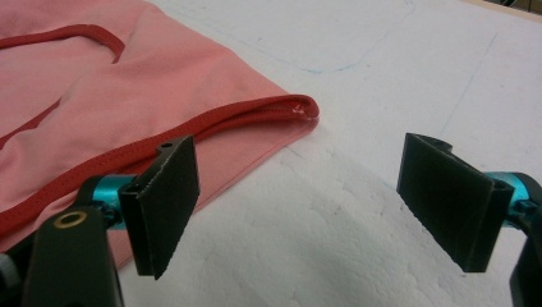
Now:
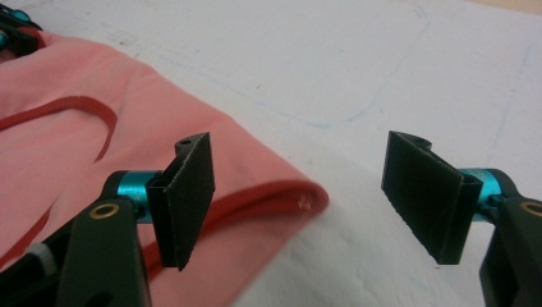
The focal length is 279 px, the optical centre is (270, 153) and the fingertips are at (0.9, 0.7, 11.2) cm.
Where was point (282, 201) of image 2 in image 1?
[276, 115]
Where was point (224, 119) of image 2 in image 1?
[227, 52]
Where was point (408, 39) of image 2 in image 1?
[395, 18]
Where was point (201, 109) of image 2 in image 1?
[206, 42]
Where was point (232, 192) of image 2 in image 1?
[232, 103]
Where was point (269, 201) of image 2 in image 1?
[265, 113]
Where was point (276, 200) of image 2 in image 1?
[272, 113]
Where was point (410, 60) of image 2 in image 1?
[396, 34]
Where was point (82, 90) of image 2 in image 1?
[92, 20]
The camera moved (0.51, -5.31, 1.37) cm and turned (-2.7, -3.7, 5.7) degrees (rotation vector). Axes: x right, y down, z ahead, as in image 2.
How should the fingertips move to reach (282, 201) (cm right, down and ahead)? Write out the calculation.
In image 1: (276, 115)
Lens distortion: small
With the camera's turn undone = (276, 115) rotated by (2.7, 3.7, -5.7) degrees = (290, 100)
Parallax in y = 100 - 201 = -101 px
Pixels from centre = 100 - 153 = -53 px
Depth = (focal length · move down - pixels from centre · move ahead) / parallax = (279 · (-5.31) - (-53) · 1.37) / (-101) = (-1481.49 - (-72.61)) / (-101) = -1408.88 / (-101) = 13.9 cm
Right of the camera = (x - centre x) · depth / focal length = (282 - 270) · 13.9 / 279 = 0.6 cm
Down from the camera = (y - centre y) · depth / focal length = (201 - 153) · 13.9 / 279 = 2.4 cm
Offset = (right, down, depth) - fingertips = (0.6, 2.4, 13.9) - (0.9, 0.7, 11.2) = (-0.3, 1.7, 2.7) cm
Between the fingers? no
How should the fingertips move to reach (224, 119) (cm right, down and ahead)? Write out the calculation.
In image 1: (227, 52)
Lens distortion: small
With the camera's turn undone = (227, 52) rotated by (2.7, 3.7, -5.7) degrees = (234, 42)
Parallax in y = 42 - 119 = -77 px
Pixels from centre = 42 - 153 = -111 px
Depth = (focal length · move down - pixels from centre · move ahead) / parallax = (279 · (-5.31) - (-111) · 1.37) / (-77) = (-1481.49 - (-152.07)) / (-77) = -1329.42 / (-77) = 17.3 cm
Right of the camera = (x - centre x) · depth / focal length = (224 - 270) · 17.3 / 279 = -2.9 cm
Down from the camera = (y - centre y) · depth / focal length = (119 - 153) · 17.3 / 279 = -2.1 cm
Offset = (right, down, depth) - fingertips = (-2.9, -2.1, 17.3) - (0.9, 0.7, 11.2) = (-3.8, -2.8, 6.1) cm
Between the fingers? no
